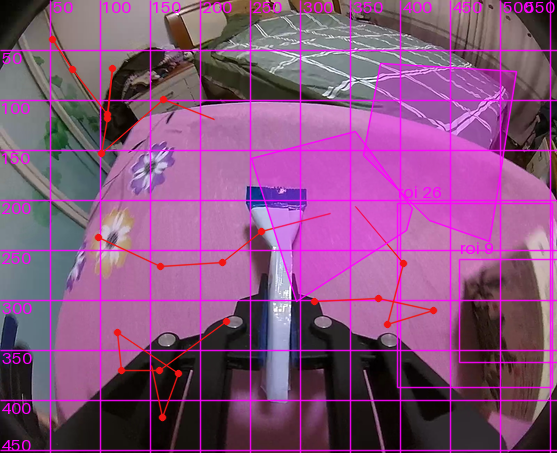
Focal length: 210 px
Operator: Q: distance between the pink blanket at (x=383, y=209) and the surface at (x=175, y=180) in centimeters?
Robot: 17.6
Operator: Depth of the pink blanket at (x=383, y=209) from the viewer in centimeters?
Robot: 13.7
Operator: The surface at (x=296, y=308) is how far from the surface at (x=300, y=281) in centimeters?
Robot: 3.7
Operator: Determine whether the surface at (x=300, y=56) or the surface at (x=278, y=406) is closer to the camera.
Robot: surface at (x=278, y=406)
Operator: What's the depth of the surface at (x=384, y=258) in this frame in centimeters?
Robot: 12.4
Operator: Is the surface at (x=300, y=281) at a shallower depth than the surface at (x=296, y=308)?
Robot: no
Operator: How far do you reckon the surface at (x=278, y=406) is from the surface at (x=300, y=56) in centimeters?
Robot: 109.8
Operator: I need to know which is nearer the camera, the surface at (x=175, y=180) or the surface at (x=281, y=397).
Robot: surface at (x=281, y=397)
